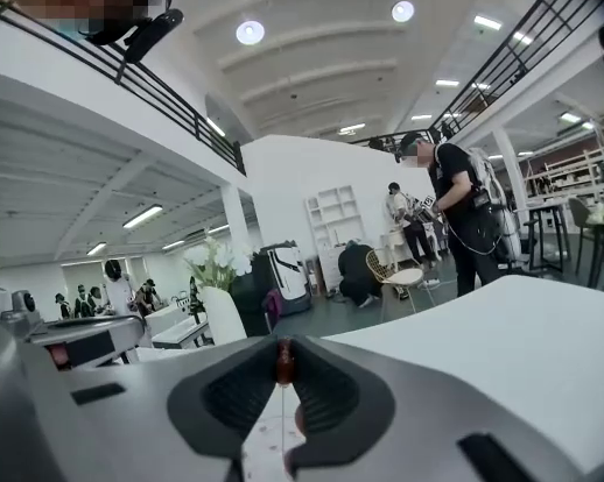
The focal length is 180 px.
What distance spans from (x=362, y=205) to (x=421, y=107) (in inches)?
298.24

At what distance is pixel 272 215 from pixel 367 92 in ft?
22.887

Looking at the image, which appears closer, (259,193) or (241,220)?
(241,220)

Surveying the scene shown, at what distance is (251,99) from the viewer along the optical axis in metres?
5.229

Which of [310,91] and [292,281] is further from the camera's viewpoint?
[310,91]

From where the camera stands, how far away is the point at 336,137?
8574mm

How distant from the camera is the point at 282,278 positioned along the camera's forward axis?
2.545 meters

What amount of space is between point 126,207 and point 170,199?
0.992 metres

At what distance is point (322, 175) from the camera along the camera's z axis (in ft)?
12.593

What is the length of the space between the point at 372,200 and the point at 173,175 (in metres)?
3.949

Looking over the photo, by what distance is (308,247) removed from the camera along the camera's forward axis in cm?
384.7

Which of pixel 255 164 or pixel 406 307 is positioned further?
pixel 255 164

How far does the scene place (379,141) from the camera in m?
5.651

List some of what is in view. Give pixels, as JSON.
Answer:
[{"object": "thin spoon", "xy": [283, 363]}]

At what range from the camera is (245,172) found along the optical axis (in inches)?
162.88

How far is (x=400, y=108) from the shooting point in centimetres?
643.7

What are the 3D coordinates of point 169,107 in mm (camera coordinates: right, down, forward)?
(-1887, -2008, 1824)

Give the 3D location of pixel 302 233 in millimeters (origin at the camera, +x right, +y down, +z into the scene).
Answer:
(15, -168, 3877)
